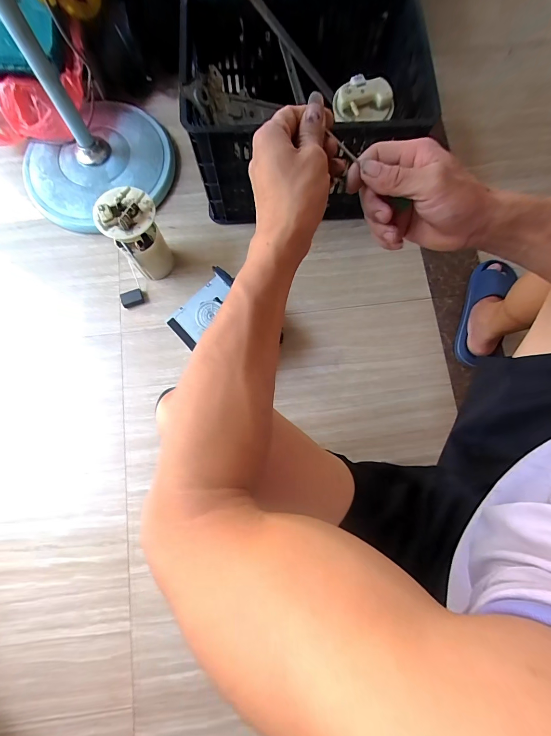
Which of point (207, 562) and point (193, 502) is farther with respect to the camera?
point (193, 502)

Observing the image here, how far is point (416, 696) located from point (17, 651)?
94.6 cm

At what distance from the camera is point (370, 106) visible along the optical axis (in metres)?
0.628

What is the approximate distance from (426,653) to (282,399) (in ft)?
2.224

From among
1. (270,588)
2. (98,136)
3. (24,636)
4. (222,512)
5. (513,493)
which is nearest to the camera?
(270,588)

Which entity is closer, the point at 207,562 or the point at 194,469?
the point at 207,562

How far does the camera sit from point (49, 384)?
804 millimetres

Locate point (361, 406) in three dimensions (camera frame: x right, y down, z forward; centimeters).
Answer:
(20.7, 9.4, 78.0)

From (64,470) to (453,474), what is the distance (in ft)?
2.615

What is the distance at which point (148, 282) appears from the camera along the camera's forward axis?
0.827 m

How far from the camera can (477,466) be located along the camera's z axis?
0.435 meters

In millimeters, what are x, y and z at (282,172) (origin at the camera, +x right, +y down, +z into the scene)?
(5, -157, 260)

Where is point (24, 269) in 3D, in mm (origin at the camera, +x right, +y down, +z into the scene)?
(-640, -250, 825)

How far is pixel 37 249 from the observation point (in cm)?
82.8

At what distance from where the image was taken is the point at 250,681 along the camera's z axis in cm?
13.9

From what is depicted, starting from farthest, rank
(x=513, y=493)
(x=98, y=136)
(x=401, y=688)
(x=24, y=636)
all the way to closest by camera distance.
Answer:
1. (x=98, y=136)
2. (x=24, y=636)
3. (x=513, y=493)
4. (x=401, y=688)

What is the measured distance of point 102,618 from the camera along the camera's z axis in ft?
2.243

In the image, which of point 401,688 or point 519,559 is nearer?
point 401,688

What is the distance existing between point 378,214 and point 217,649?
0.342 metres

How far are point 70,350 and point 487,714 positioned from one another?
0.934m

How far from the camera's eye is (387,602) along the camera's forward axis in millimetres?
136

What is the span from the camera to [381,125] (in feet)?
1.991

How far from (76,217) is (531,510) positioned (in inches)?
40.08
